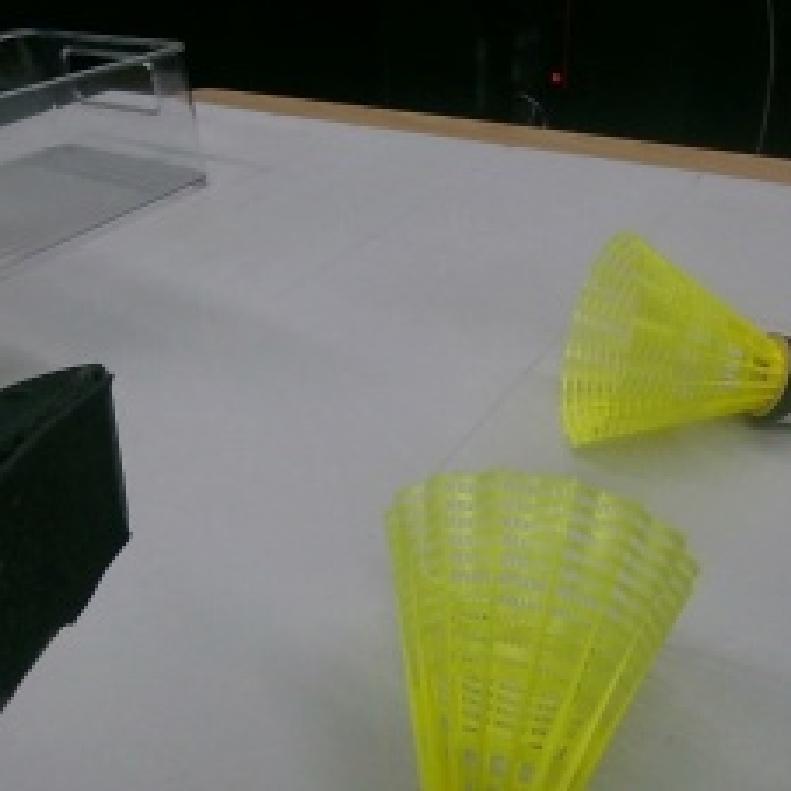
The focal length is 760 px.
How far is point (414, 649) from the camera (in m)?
0.138
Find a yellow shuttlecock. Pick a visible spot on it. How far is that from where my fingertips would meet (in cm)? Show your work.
Where the fingertips would meet: at (489, 415), depth ≈ 11.2 cm
Yellow shuttlecock: at (547, 572), depth ≈ 13.3 cm
Ahead = object depth − fingertip depth = 13.3 − 11.2 = 2.1 cm
Right of the fingertips ≈ 1.2 cm
Down from the fingertips ≈ 2.9 cm
Straight-line distance = √(ahead² + right² + down²) = √(2.1² + 1.2² + 2.9²) = 3.8 cm
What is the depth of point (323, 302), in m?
0.319
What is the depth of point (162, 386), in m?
0.273
